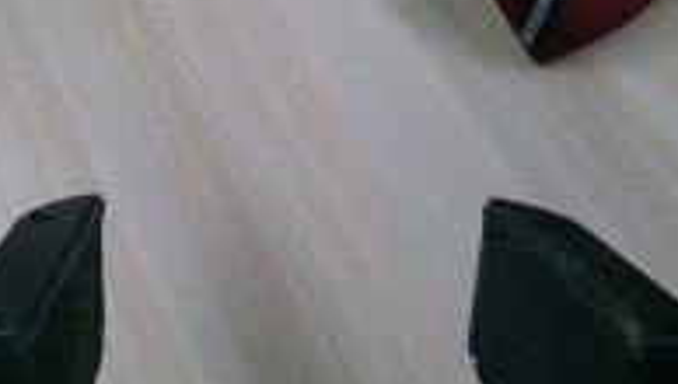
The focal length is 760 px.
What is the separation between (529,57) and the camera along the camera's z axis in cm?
19.1

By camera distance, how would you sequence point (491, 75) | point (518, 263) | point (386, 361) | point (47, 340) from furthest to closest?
point (491, 75) > point (386, 361) > point (518, 263) > point (47, 340)

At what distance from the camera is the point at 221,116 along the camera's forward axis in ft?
0.590

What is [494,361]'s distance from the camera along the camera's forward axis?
0.106 m

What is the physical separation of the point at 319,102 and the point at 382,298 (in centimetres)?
4.8

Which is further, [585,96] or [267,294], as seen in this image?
[585,96]

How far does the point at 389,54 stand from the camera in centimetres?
18.8

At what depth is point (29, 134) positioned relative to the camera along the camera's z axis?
17.4 cm

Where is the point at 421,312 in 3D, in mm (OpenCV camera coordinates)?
(17, 26, 171)

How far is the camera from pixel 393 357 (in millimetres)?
167

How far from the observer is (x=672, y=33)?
196 millimetres

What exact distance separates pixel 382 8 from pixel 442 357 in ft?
0.279

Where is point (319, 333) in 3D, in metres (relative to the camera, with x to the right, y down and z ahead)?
(-0.005, 0.031, 0.167)

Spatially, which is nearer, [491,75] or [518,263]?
[518,263]

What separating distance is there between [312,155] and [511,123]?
0.154 ft

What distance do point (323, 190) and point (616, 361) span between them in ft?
0.345

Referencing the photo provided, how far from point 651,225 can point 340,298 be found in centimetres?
7.1

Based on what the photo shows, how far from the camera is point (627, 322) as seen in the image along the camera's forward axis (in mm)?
77

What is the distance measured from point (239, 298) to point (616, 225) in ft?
0.280

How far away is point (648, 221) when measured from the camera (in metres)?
0.181

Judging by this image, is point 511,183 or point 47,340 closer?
point 47,340

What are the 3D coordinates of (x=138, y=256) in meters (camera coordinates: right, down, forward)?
(-0.046, 0.015, 0.168)

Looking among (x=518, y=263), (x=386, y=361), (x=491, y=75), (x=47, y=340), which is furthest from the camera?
(x=491, y=75)
